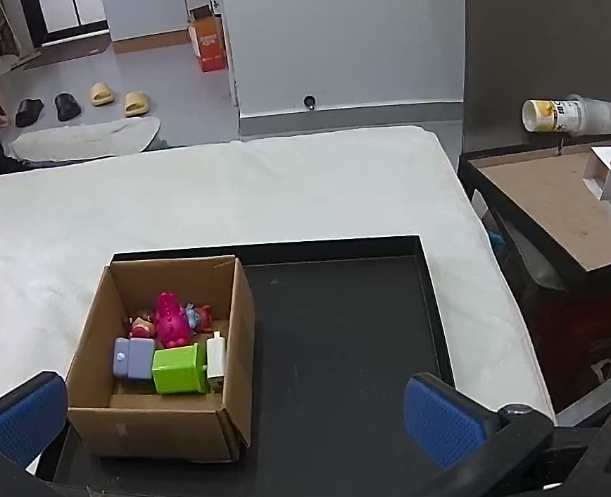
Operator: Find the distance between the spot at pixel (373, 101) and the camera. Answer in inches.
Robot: The spot at pixel (373, 101) sits about 68.3 inches away.
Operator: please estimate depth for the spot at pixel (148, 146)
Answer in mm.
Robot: It's about 1719 millimeters away.
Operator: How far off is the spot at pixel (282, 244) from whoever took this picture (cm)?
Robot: Around 60.5 centimeters.
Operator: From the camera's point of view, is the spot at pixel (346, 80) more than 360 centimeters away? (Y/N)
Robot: N
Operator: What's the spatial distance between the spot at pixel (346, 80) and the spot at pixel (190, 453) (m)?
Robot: About 1.486 meters.
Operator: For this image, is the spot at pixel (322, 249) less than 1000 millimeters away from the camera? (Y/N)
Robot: Y
